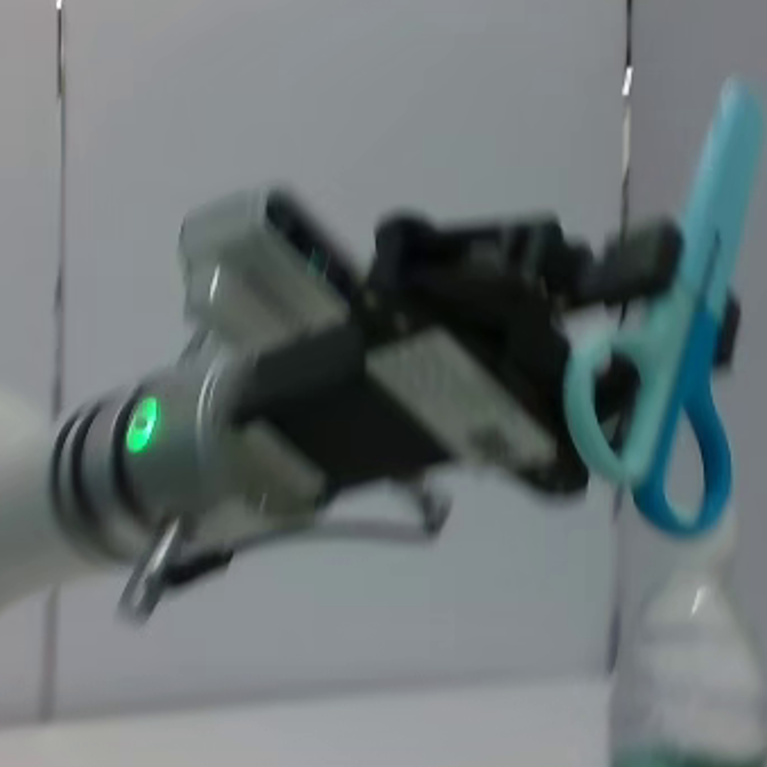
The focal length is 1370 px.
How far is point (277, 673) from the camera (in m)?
0.941
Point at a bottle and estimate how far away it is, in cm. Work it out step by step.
Location: (686, 709)
Edge pixels: (611, 699), (763, 703)
Span in pixels = √((763 - 611)² + (703 - 699)²) = 152 px
Physical span ≈ 5.6 cm
Depth = focal length · physical span / span in pixels = 1370 · 5.6 / 152 = 50.5 cm
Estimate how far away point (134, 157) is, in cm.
88.8
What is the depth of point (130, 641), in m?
0.904
